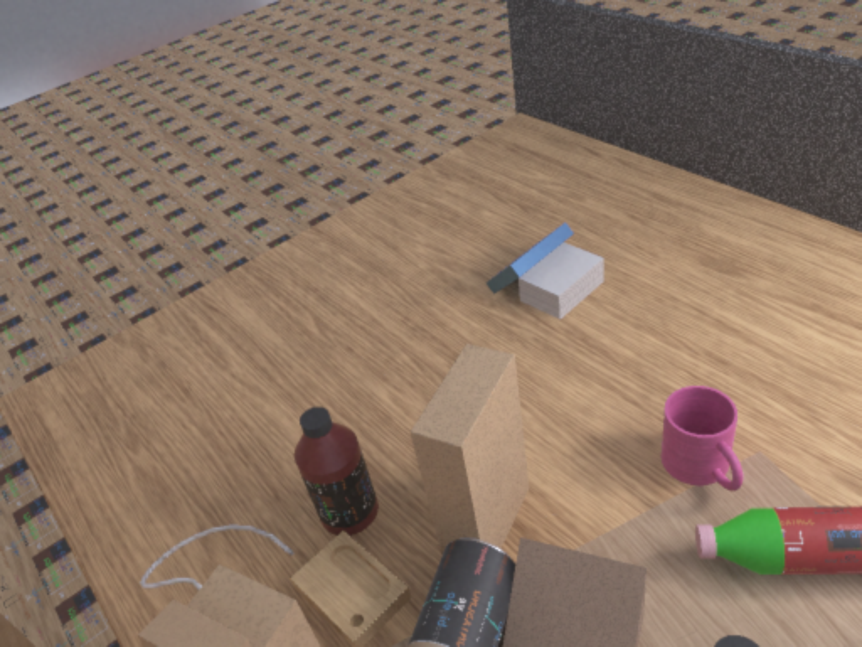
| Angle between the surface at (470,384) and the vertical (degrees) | 90° |
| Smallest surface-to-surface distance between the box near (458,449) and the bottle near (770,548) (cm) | 17.4 cm |
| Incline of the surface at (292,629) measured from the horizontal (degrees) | 90° |
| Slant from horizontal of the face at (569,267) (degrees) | 0° |
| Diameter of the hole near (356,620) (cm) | 1.3 cm |
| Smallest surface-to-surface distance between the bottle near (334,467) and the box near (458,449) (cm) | 9.4 cm |
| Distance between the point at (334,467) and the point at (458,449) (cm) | 17.3 cm |
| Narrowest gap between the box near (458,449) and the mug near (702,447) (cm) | 14.7 cm |
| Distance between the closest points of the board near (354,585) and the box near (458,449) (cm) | 4.8 cm |
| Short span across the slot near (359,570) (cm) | 2.5 cm |
